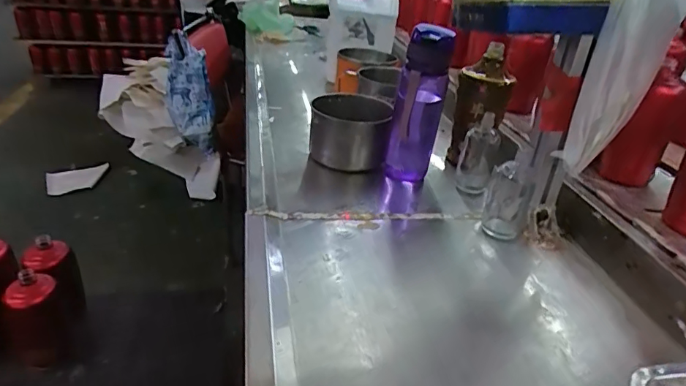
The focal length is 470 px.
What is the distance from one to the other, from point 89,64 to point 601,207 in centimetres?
259.3

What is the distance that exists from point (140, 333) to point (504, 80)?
0.811 metres

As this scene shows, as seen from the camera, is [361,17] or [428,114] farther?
[361,17]

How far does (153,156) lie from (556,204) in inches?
57.68

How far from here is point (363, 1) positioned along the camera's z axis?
101.5 centimetres

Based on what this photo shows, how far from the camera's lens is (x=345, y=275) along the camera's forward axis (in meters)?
0.536

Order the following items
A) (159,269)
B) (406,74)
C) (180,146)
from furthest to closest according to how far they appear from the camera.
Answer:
1. (159,269)
2. (180,146)
3. (406,74)

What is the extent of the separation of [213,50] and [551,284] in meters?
1.104

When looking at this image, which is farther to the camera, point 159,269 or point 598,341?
point 159,269

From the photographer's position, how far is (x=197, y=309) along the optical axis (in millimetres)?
972

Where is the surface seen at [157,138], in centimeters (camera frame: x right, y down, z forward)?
(-63.0, -18.5, 161.2)

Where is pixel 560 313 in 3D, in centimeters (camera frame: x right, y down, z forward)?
(23.7, 13.1, 51.6)

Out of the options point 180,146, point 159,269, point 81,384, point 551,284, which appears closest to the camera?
point 551,284

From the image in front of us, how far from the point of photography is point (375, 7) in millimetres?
1020

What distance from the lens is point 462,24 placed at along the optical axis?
562 millimetres

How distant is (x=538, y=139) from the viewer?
612 mm

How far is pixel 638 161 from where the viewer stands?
2.354 ft

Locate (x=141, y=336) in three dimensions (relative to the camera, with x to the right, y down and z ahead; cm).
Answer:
(-39.1, 27.9, 92.0)

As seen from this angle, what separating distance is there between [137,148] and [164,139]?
0.200m

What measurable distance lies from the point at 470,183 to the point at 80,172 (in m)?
1.576

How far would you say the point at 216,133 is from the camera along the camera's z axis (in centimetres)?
121.5

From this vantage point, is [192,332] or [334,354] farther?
[192,332]

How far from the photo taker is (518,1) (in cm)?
45.8
